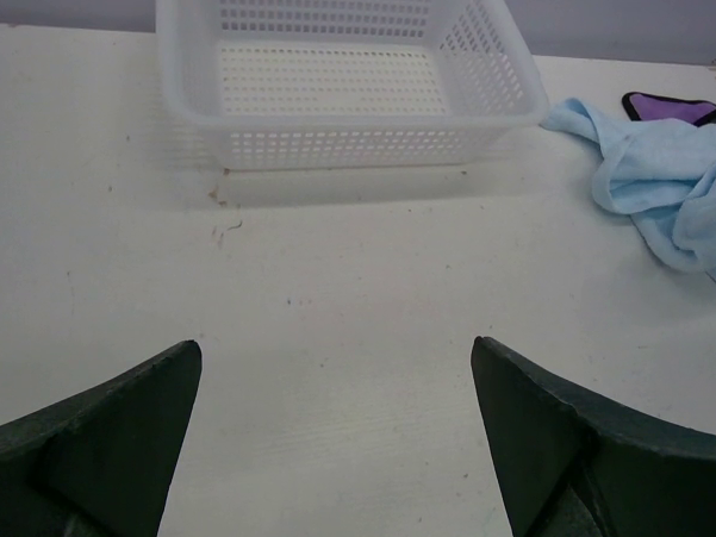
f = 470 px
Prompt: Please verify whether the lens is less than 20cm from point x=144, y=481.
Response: Yes.

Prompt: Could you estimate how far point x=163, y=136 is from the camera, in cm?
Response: Point x=163, y=136 sits about 46.6cm away.

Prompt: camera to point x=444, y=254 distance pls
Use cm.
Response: I'd estimate 46.1cm.

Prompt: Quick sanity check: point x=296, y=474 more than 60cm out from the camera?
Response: No.

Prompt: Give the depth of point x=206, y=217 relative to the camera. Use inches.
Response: That's 17.0in.

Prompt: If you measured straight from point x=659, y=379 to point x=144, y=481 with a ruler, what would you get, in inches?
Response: 18.8in or so.

